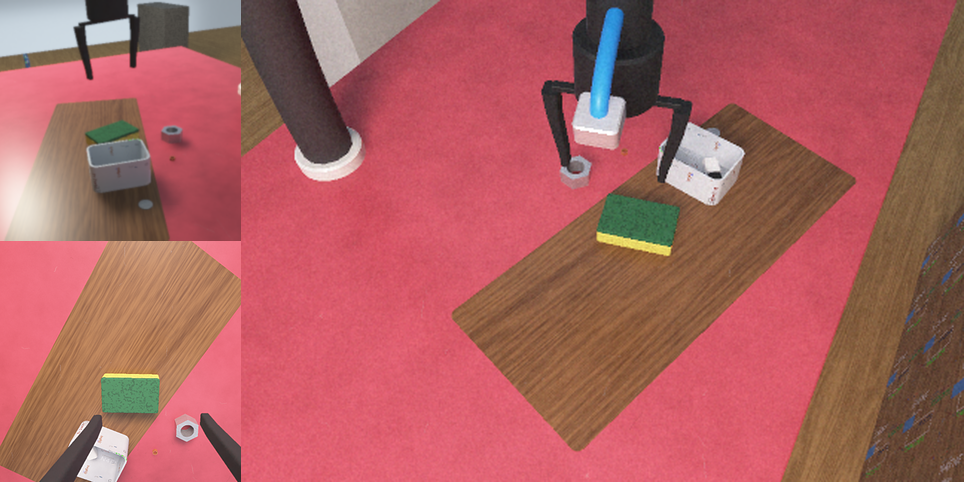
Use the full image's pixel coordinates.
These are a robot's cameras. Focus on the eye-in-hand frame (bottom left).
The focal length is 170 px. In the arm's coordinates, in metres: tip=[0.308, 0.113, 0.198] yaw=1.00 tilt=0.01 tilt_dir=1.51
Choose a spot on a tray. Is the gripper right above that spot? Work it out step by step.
Tray: pixel (105, 459)
Spot straight below the gripper: (147, 380)
Error right in the picture ~ -0.085 m
Error up in the picture ~ -0.171 m
Picture right, in the arm's axes = (cos(yaw), sin(yaw)) = (cos(1.00), sin(1.00)) = (0.540, 0.841)
Picture up, in the arm's axes = (-sin(yaw), cos(yaw)) = (-0.841, 0.540)
Move = error right * picture right + error up * picture up = -0.085 * (0.540, 0.841) + (-0.171) * (-0.841, 0.540) = (0.098, -0.164) m
Goal = tip + move = (0.308, 0.113) + (0.098, -0.164) = (0.406, -0.051) m
Length of the move = sqrt(0.098**2 + (-0.164)**2) = 0.191 m
Lined up (within 0.02 m)? 0.191 >= 0.02, so no
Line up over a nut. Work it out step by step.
Nut: pixel (187, 432)
Spot straight below the gripper: (147, 380)
Error right in the picture ~ 0.072 m
Error up in the picture ~ -0.109 m
Picture right, in the arm's axes = (cos(yaw), sin(yaw)) = (cos(1.00), sin(1.00)) = (0.540, 0.841)
Picture up, in the arm's axes = (-sin(yaw), cos(yaw)) = (-0.841, 0.540)
Move = error right * picture right + error up * picture up = 0.072 * (0.540, 0.841) + (-0.109) * (-0.841, 0.540) = (0.131, 0.002) m
Goal = tip + move = (0.308, 0.113) + (0.131, 0.002) = (0.439, 0.115) m
Length of the move = sqrt(0.131**2 + 0.002**2) = 0.131 m
Lined up before the move (within 0.02 m)? 0.131 >= 0.02, so no
